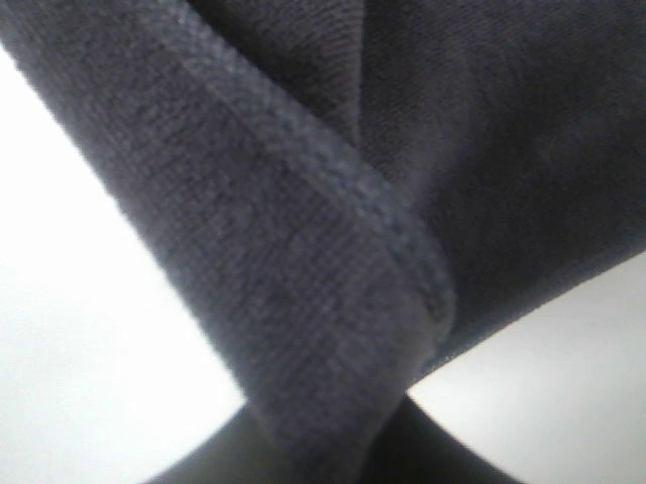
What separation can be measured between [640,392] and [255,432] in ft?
0.64

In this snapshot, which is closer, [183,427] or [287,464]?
[287,464]

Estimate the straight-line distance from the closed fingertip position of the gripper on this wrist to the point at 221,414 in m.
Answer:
0.14

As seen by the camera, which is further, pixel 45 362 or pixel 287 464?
pixel 45 362

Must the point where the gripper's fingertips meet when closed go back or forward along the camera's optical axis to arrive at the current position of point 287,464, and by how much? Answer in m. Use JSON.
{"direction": "back", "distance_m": 0.057}

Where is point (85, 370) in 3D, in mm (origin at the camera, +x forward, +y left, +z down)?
(240, 112, 69)

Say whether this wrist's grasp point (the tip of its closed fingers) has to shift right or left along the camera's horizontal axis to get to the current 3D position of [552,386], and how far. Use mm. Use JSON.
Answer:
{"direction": "right", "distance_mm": 94}

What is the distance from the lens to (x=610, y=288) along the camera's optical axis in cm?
19.0

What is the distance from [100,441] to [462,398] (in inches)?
7.06

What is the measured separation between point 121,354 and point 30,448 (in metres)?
0.09

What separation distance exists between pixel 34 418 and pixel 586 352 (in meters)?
0.26

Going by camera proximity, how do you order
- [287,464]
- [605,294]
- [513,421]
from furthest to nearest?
[513,421]
[605,294]
[287,464]

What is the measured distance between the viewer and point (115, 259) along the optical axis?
0.21 metres

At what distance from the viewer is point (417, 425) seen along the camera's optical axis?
0.07 metres

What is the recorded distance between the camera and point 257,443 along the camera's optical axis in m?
0.07

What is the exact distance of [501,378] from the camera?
212mm

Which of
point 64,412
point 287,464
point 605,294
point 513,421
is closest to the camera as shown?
point 287,464

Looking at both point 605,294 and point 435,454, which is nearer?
point 435,454

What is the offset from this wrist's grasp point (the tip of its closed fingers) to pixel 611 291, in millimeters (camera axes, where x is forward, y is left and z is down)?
(70, -107, -6)

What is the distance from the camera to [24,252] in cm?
21.9

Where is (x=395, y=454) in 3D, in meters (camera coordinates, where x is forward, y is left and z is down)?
(0.066, -0.009, 0.030)

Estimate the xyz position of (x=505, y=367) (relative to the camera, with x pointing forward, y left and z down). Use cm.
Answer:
(21.0, -7.5, 5.9)

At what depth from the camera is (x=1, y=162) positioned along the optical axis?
0.20 metres

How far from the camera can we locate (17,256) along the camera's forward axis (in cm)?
22.0

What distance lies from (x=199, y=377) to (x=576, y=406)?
0.537 ft

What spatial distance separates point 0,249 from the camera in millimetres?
220

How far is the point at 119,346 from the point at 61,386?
4.3 centimetres
